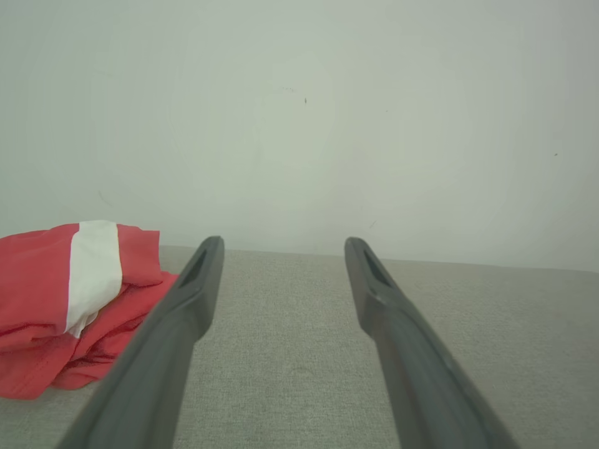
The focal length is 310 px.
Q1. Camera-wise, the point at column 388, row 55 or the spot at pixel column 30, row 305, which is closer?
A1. That's the spot at pixel column 30, row 305.

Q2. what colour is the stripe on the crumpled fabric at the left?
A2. the stripe is white.

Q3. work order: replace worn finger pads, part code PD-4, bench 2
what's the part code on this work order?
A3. it's PD-4

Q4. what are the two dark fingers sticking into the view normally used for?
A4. they're used for gripping and picking things up.

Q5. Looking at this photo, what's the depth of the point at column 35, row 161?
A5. Its depth is about 55.5 cm.

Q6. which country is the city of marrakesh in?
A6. morocco

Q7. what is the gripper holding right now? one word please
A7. nothing

